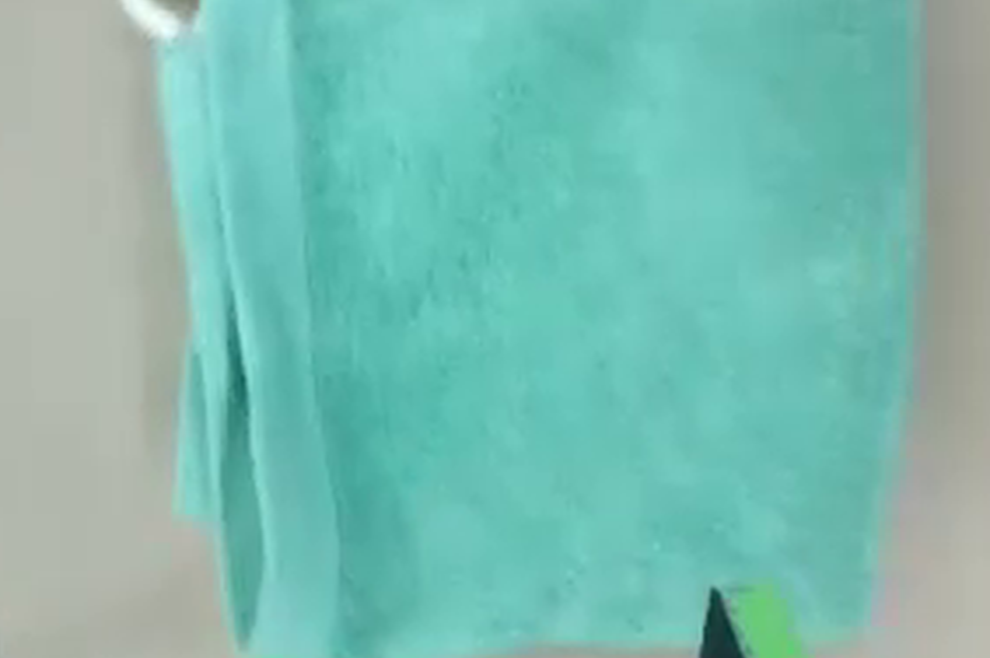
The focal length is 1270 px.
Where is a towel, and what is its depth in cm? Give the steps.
Position in the image: (557, 253)
Endpoints: (187, 258), (921, 258)
Span in the image = 921 − 187 = 734 px
Actual span ≈ 18.4 cm
Distance from the camera = focal length × actual span / span in the image = 1270 × 18.4 / 734 = 31.8 cm
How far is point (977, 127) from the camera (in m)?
0.268
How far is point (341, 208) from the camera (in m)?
0.312
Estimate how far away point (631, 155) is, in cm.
29.2
